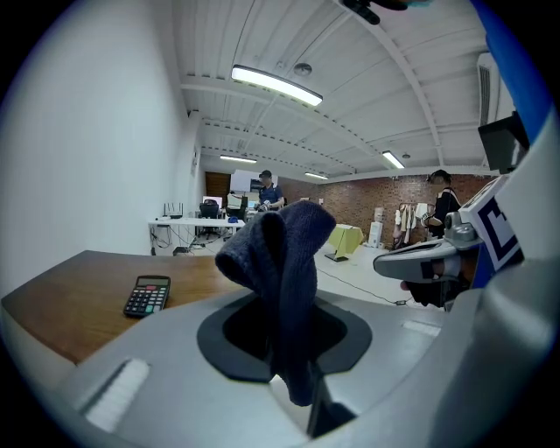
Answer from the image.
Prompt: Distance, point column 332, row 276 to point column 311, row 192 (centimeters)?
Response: 427.2cm.

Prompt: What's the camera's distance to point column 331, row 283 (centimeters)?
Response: 168.7cm.

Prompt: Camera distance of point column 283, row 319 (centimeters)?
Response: 8.0cm.

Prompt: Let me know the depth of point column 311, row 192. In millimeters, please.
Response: 5541mm.

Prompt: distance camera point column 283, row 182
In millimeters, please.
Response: 5186mm.

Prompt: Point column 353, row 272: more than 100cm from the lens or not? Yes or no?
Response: Yes.

